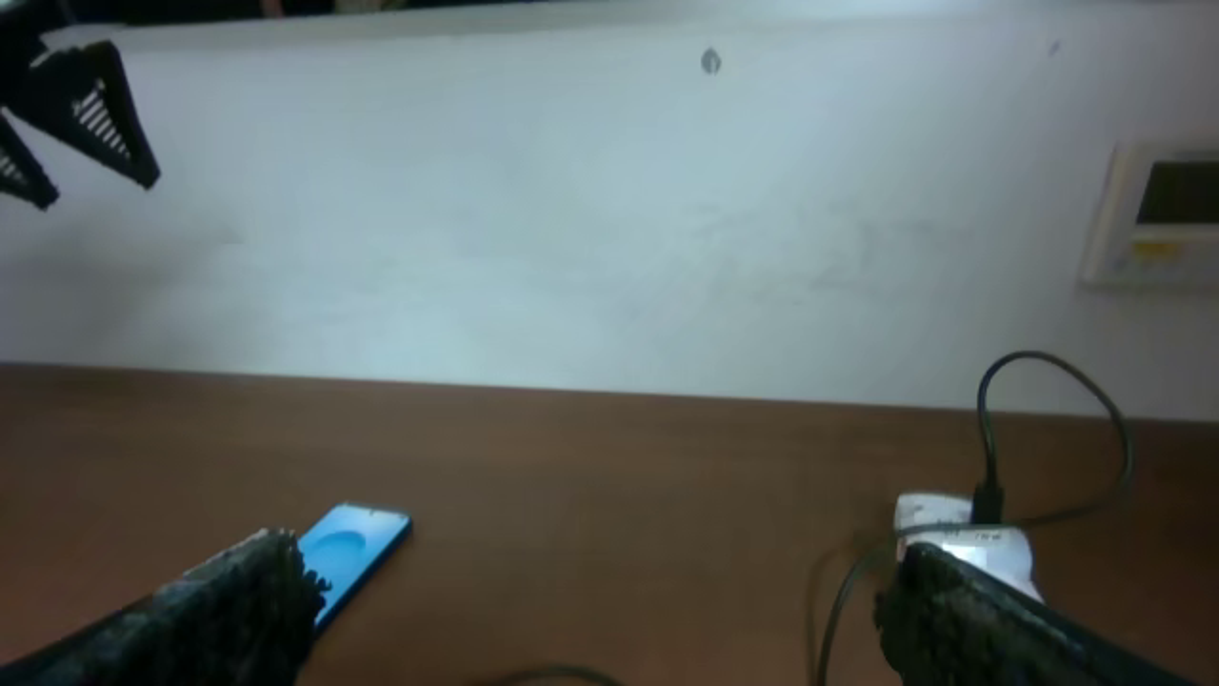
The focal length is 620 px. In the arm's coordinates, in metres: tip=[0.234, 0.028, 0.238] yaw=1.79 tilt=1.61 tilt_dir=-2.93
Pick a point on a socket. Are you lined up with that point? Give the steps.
Socket: pixel (962, 534)
Going straight down, the gripper lands: below the picture
Offset right in the picture: about 0.212 m
Offset up in the picture: about 0.231 m
Picture right, in the arm's axes = (cos(yaw), sin(yaw)) = (cos(1.79), sin(1.79)) = (-0.217, 0.976)
Picture up, in the arm's axes = (-sin(yaw), cos(yaw)) = (-0.976, -0.217)
Move = offset right * picture right + offset up * picture up = 0.212 * (-0.217, 0.976) + 0.231 * (-0.976, -0.217) = (-0.271, 0.157) m
Target = tip + move = (0.234, 0.028) + (-0.271, 0.157) = (-0.037, 0.185) m
Distance to move = sqrt((-0.271)^2 + 0.157^2) = 0.313 m
Lined up (within 0.02 m)? 0.313 >= 0.02, so no
